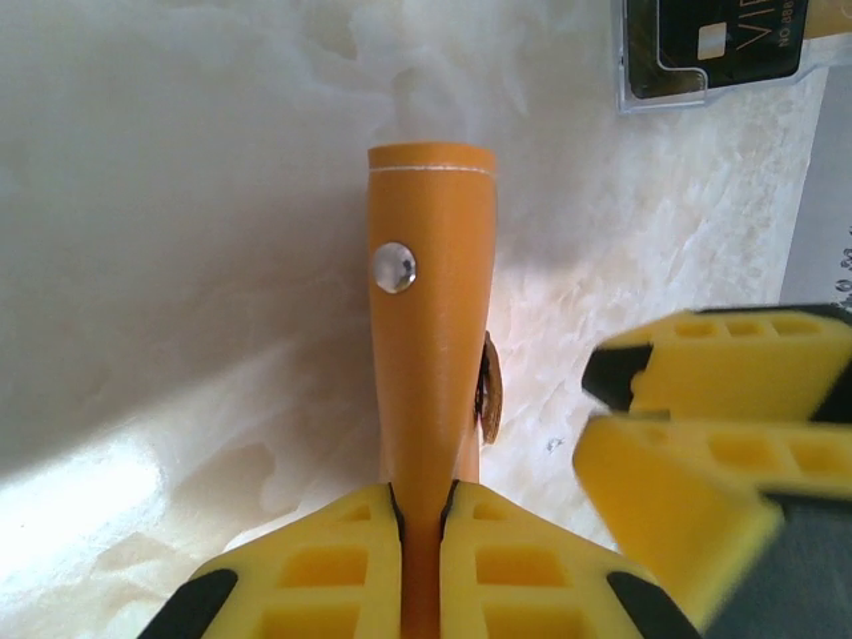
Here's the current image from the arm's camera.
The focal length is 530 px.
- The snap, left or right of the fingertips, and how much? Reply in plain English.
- Maybe 0.4 cm to the left.
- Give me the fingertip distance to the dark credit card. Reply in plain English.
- Something like 18.9 cm.
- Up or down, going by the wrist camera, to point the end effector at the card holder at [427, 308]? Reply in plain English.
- Move up in the image.
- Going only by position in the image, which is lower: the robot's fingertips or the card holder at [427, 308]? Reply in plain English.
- The robot's fingertips are lower in the image.
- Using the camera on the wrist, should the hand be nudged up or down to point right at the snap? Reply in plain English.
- Up, as the camera sees it.
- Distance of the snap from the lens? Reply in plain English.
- Depth: 6.9 cm.
